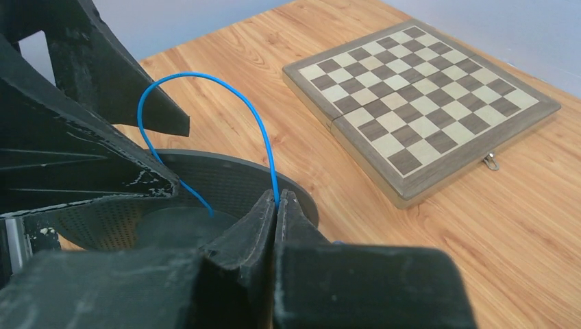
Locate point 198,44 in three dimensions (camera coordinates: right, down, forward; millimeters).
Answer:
(-174, -231, 571)

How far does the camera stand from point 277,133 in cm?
42.4

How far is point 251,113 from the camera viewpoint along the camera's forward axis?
0.451 metres

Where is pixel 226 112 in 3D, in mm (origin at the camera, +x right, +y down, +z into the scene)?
(-94, -77, 454)

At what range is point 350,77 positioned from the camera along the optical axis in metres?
0.453

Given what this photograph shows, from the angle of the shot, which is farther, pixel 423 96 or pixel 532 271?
pixel 423 96

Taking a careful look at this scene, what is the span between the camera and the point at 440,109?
40.5 centimetres

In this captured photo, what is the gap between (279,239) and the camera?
0.275 ft

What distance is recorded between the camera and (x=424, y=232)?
328 mm

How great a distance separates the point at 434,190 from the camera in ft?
1.140

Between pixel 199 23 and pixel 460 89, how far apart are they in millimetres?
495

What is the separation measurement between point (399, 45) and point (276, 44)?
22.1 cm

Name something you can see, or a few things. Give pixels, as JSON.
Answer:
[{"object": "cable", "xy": [205, 76]}]

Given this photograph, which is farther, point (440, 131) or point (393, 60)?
point (393, 60)

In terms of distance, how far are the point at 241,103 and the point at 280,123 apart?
3.04 inches

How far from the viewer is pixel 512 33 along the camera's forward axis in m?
0.476

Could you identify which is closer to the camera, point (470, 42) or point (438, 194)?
point (438, 194)

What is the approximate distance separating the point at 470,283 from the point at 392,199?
113 mm
